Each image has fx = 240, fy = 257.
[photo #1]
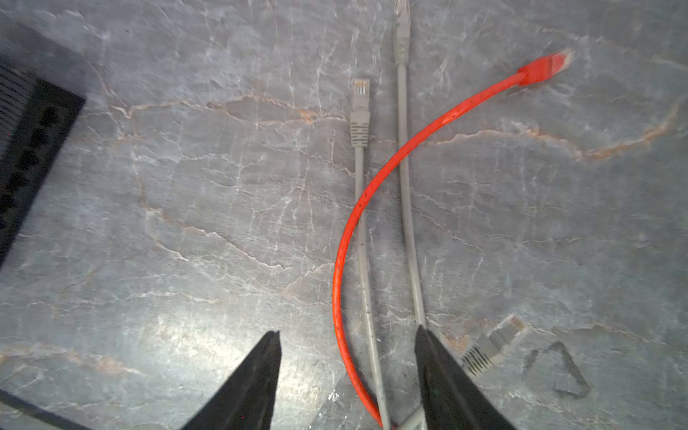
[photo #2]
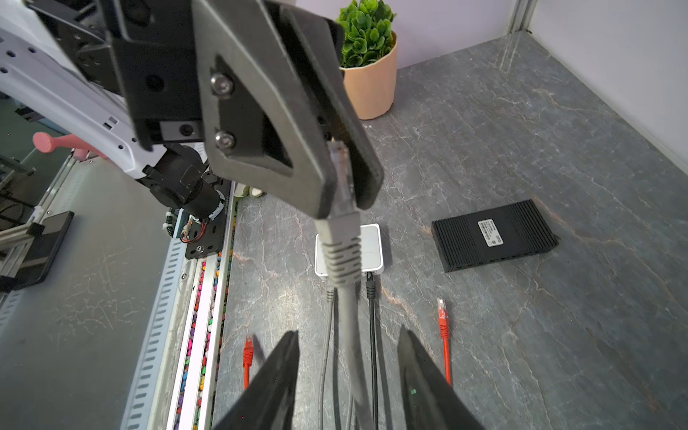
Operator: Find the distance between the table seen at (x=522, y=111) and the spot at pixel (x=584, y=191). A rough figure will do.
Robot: About 18 cm.
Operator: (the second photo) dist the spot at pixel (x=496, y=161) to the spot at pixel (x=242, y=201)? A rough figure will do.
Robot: About 48 cm.
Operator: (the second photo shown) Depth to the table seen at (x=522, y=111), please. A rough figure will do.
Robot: About 45 cm.
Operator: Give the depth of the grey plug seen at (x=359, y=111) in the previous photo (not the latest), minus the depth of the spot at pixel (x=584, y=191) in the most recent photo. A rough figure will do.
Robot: -20 cm.
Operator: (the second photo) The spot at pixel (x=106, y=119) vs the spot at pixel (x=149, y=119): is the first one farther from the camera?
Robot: Yes.
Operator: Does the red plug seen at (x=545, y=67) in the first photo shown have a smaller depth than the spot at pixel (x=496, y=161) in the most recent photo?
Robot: Yes.
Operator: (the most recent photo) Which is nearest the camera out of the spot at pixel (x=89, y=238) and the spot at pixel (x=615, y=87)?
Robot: The spot at pixel (x=615, y=87).
